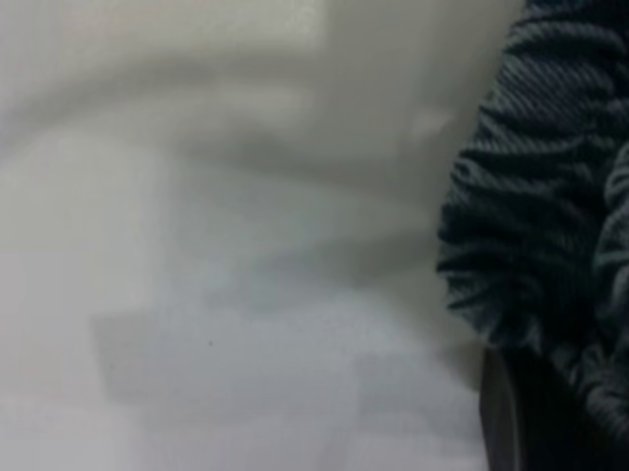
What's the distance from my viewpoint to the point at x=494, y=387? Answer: Approx. 11.9cm.
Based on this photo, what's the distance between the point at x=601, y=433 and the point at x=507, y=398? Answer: Approx. 1.6cm.
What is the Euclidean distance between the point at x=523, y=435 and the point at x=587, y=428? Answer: Approx. 1.3cm.
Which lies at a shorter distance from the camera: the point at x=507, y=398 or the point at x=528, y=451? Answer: The point at x=528, y=451.
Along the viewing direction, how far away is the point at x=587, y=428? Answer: Approx. 9.6cm.
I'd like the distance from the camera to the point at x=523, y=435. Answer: Approx. 9.1cm.
